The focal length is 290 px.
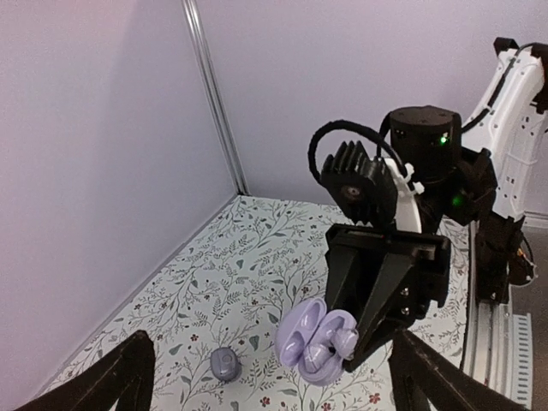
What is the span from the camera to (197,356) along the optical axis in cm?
48.0

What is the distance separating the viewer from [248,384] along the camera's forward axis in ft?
1.362

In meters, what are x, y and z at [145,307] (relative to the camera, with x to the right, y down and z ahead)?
(-0.295, 0.248, 0.609)

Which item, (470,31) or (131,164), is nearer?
(470,31)

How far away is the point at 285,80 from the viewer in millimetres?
732

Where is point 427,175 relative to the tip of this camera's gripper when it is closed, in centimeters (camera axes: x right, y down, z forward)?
(13.0, -7.4, 12.7)

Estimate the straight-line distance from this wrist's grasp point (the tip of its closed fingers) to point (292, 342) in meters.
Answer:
0.068

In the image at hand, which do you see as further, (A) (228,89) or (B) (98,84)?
(A) (228,89)

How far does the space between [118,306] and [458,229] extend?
33.39 inches

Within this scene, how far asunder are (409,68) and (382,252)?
548mm

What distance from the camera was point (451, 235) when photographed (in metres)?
0.593

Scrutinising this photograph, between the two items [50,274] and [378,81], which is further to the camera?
[378,81]

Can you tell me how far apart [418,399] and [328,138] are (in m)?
0.732

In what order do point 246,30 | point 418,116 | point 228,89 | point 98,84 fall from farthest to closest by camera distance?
point 228,89 → point 246,30 → point 98,84 → point 418,116

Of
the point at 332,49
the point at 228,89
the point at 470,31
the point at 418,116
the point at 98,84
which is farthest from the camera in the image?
the point at 228,89

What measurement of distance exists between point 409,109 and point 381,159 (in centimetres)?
12.7

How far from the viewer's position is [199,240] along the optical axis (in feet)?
2.623

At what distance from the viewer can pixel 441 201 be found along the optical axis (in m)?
0.252

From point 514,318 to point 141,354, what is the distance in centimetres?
57.8

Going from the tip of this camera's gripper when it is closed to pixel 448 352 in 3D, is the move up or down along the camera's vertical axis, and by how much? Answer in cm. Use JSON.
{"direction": "down", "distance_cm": 19.3}

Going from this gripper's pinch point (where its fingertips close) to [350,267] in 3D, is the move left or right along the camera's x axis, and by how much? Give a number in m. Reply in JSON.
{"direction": "right", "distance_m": 0.054}

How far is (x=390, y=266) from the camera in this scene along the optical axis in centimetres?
17.5

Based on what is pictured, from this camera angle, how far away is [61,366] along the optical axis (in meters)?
0.478

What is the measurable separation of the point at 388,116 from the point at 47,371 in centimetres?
80.0

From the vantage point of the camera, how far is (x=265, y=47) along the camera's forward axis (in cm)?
70.4

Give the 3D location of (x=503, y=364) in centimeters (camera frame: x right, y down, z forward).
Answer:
(37.0, 25.9, 31.2)

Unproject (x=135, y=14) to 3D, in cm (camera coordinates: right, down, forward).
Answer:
(-34.4, -47.5, 58.2)
